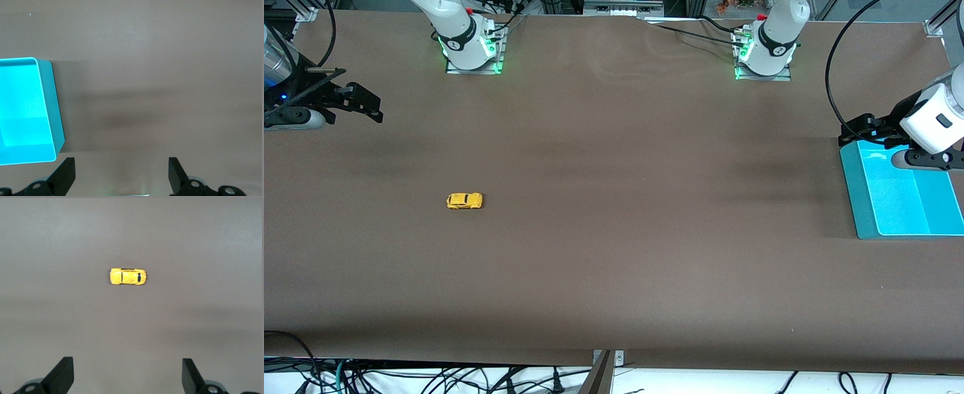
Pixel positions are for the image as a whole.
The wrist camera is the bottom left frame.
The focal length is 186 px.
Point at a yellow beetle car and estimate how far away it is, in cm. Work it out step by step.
Location: (128, 276)
Edge pixels: (109, 276), (146, 276)
Size in pixels = 146 - 109 = 37 px
True size ≈ 10.7 cm
Distance from the camera = focal length · true size / size in pixels = 186 · 10.7 / 37 = 53.8 cm
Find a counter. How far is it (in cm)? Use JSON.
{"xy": [217, 237], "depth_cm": 53.3}
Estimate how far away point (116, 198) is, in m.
0.52
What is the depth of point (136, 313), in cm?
58.4
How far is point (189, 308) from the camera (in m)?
0.58
